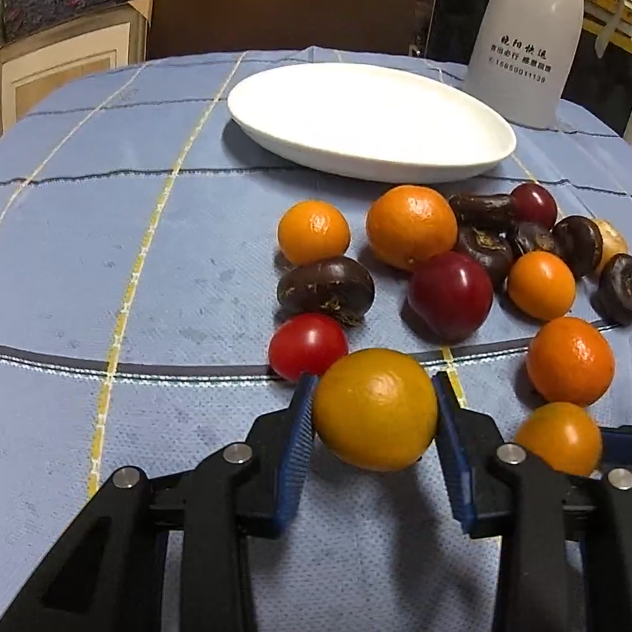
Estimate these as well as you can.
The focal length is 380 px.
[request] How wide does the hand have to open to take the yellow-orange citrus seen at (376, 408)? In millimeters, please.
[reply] 35 millimeters
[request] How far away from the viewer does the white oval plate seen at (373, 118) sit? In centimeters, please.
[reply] 34.3 centimeters
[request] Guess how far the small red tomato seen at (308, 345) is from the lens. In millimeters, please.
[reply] 140 millimeters
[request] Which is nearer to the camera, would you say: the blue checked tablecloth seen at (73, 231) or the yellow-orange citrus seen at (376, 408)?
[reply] the yellow-orange citrus
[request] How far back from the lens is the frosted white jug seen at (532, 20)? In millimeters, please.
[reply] 344 millimeters
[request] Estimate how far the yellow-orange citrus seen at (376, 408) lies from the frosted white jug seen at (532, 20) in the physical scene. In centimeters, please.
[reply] 48.3 centimeters
